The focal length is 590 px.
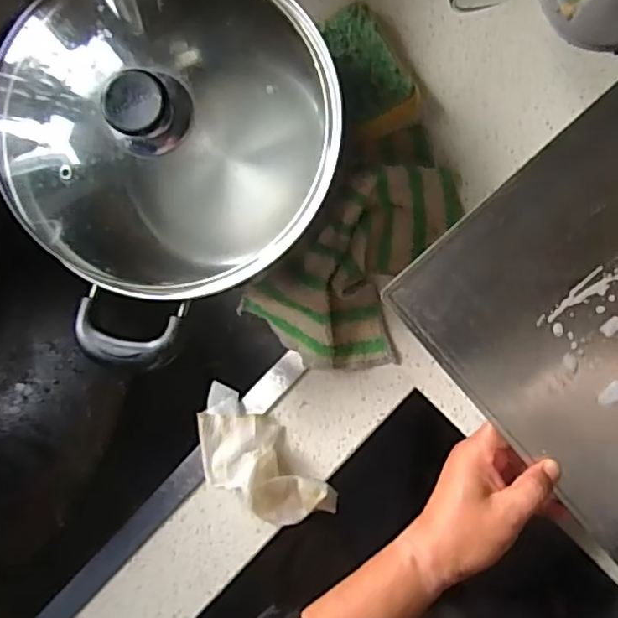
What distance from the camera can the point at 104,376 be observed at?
548 mm

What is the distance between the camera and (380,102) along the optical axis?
48.1cm

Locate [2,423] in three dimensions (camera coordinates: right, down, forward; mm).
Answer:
(-251, 92, 540)

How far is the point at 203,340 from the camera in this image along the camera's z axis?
0.752 metres

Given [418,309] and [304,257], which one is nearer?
[418,309]

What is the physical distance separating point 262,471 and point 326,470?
58 millimetres

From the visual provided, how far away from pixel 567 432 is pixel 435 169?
242 mm

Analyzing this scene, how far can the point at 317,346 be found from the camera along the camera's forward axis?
0.525 meters

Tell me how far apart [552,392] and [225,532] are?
328 millimetres

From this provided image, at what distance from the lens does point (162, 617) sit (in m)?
0.598

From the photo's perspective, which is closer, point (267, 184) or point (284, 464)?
point (267, 184)

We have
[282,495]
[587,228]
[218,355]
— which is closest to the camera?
[587,228]

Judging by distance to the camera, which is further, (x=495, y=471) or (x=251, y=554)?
(x=251, y=554)

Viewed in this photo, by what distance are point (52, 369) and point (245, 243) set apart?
0.203m

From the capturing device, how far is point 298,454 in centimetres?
56.0

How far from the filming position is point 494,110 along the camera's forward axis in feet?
1.644

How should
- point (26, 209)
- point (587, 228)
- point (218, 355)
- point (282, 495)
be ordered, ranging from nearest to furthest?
point (587, 228) < point (26, 209) < point (282, 495) < point (218, 355)

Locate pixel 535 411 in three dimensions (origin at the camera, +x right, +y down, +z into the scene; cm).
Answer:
(17.6, 7.8, 44.3)

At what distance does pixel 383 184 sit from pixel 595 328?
21.1 cm

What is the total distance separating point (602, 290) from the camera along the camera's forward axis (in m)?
0.427

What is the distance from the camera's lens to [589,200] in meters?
0.418

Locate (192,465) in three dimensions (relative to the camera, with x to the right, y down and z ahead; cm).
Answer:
(-10.5, 14.4, 58.8)

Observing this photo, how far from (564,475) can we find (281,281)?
0.280 meters
